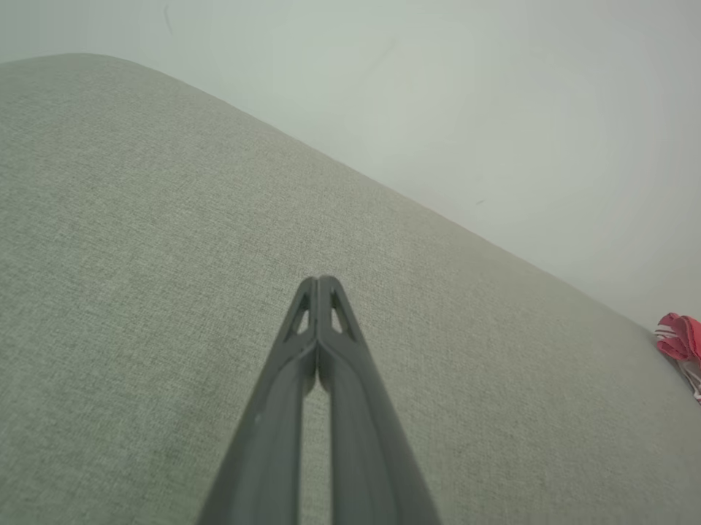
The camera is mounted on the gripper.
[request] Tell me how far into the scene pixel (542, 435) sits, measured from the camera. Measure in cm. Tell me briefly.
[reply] 25.0 cm.
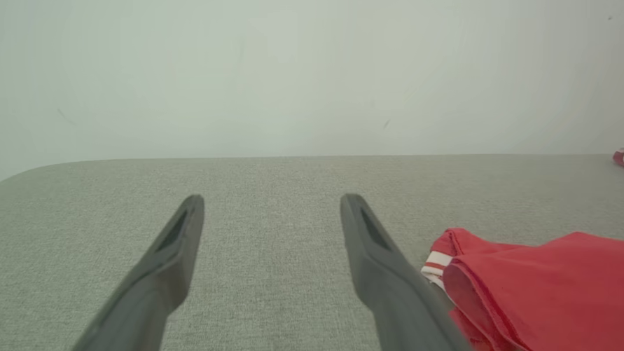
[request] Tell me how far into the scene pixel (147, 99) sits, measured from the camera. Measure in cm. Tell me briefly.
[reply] 57.9 cm.
